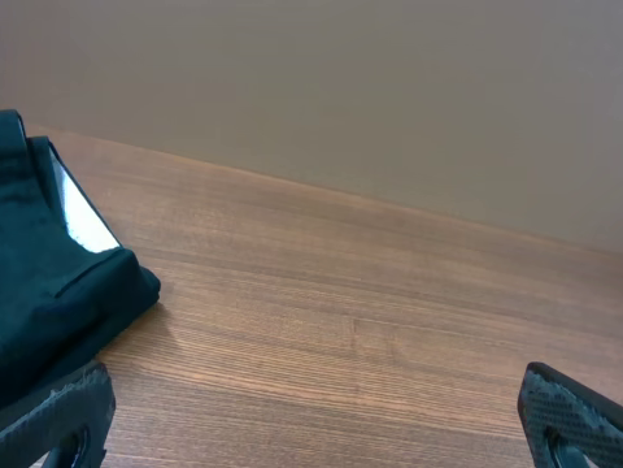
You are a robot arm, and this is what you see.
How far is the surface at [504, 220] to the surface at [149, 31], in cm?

Approximately 56.0 centimeters.

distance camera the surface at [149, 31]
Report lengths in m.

Approximately 0.516 meters.

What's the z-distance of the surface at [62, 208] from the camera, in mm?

Approximately 352 millimeters.

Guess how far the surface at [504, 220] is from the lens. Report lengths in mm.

Approximately 645 millimeters.

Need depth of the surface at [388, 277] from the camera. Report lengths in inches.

Approximately 18.2 inches.

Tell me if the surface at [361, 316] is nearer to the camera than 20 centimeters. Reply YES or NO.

NO.

